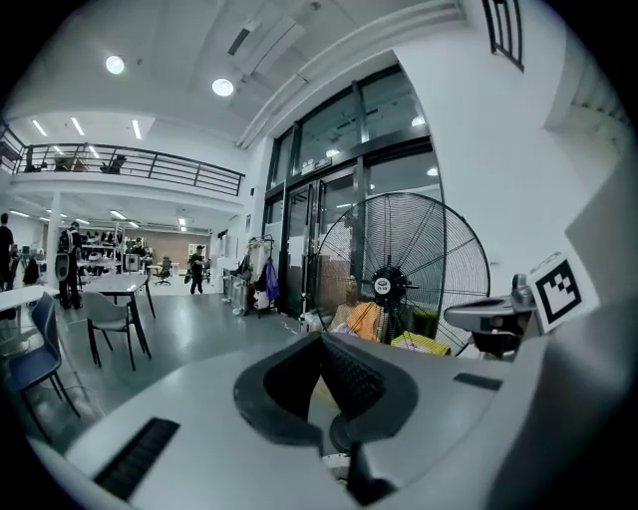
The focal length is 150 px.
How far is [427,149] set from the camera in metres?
1.225

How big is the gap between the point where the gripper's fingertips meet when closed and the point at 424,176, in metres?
1.906

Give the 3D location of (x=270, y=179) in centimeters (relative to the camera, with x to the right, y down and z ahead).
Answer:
(-113.5, -199.8, 350.2)

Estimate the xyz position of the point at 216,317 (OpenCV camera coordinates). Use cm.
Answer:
(-171.5, 104.0, 225.4)

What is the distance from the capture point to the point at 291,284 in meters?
2.657

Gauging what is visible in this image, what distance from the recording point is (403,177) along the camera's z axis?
1472 millimetres

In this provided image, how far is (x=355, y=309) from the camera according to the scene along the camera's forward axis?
4.183 ft

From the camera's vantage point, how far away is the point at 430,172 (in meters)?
1.242

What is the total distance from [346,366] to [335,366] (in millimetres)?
12

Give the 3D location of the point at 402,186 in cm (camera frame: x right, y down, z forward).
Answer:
(99.4, -81.4, 148.3)

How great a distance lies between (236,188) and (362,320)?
470.3 cm

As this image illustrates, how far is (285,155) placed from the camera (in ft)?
10.612

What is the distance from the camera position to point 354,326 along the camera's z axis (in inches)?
44.99

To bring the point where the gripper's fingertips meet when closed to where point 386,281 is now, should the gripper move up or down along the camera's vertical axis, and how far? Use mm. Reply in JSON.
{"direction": "down", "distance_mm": 41}

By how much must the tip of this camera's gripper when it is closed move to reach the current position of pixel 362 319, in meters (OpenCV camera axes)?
(0.385, 0.460, 1.060)

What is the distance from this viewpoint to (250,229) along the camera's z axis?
10.983 feet

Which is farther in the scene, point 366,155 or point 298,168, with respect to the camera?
point 298,168

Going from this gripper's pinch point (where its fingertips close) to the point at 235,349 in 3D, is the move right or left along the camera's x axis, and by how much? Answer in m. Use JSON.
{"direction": "left", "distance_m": 0.944}

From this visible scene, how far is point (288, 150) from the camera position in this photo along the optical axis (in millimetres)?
3154

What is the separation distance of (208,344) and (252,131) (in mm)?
5013

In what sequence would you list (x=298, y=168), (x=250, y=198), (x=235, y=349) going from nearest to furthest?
(x=235, y=349), (x=298, y=168), (x=250, y=198)

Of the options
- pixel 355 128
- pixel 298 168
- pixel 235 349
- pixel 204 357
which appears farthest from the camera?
pixel 298 168

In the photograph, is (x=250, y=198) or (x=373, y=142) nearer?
(x=373, y=142)

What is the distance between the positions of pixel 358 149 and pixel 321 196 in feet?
2.846

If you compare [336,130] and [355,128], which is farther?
[336,130]

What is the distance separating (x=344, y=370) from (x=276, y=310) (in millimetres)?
3040

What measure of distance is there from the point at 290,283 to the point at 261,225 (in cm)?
170.0
